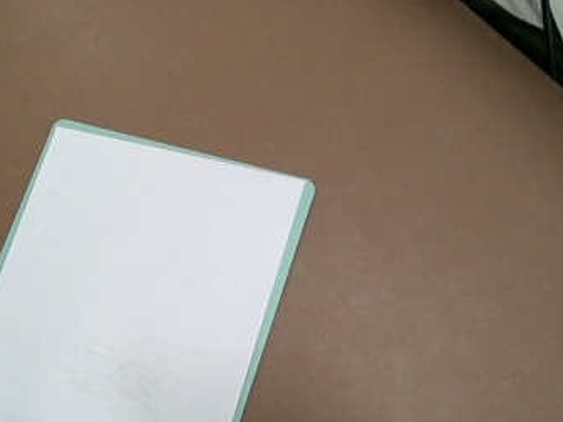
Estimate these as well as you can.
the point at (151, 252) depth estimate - 47.6 cm
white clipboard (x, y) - (119, 355)
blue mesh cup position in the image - blue mesh cup not visible
